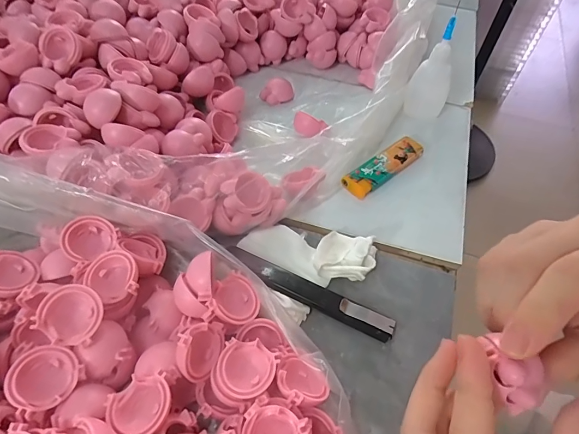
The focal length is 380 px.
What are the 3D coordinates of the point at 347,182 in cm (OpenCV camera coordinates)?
(4.6, -2.7, 30.0)

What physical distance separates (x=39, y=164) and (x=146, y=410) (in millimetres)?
161

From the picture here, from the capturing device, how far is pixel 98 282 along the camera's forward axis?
0.688ft

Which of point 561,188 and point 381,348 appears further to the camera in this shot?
point 561,188

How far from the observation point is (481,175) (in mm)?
1638

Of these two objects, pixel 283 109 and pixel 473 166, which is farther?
pixel 473 166

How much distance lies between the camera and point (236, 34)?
36.1 centimetres

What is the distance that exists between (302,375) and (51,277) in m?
0.157

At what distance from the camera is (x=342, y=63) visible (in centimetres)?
41.2

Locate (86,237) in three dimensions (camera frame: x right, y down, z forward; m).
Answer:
(-0.125, 0.013, 0.233)

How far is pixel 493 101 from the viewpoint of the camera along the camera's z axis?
1.679 meters

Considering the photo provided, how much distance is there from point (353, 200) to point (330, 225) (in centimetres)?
3.1

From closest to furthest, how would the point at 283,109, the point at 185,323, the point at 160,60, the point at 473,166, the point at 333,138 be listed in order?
the point at 185,323, the point at 333,138, the point at 160,60, the point at 283,109, the point at 473,166

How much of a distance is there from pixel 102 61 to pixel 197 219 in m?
0.162

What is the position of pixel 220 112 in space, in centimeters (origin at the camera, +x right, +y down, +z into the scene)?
(-5.9, -9.0, 32.5)

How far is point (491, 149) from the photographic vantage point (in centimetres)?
160.3

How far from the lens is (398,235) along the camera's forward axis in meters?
0.285

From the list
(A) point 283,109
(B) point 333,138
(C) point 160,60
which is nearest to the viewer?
(B) point 333,138

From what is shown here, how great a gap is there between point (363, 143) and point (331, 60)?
143 mm

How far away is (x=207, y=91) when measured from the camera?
1.094 ft

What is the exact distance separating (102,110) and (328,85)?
0.718 feet

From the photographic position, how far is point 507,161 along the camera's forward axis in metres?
1.631

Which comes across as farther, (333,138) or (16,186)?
(333,138)
